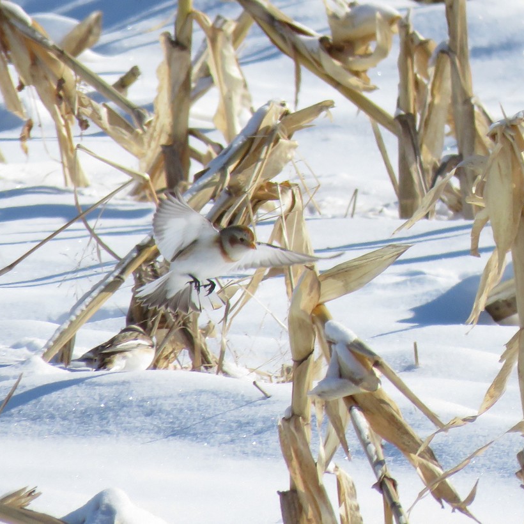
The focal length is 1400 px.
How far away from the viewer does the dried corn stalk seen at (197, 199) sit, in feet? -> 7 ft.
